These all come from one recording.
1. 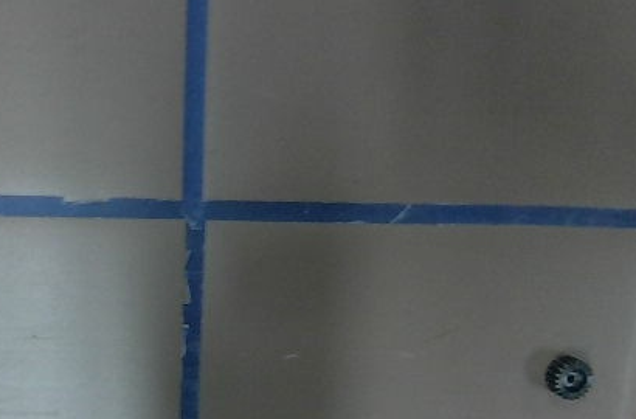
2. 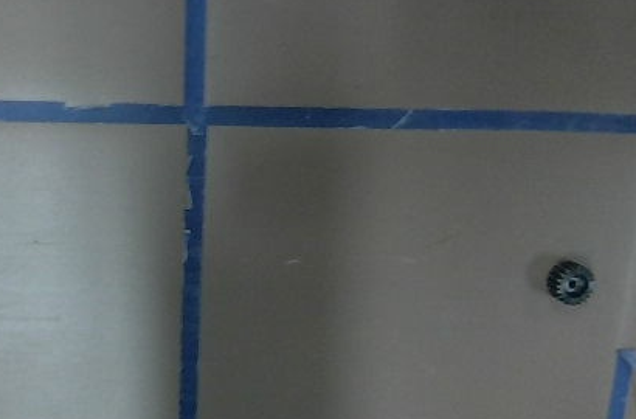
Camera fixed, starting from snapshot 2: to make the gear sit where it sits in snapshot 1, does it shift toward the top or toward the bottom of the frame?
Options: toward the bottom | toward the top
toward the bottom

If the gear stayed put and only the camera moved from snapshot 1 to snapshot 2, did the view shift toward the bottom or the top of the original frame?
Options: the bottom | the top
the bottom

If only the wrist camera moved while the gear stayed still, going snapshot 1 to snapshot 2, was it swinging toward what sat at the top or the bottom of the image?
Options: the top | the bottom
the bottom

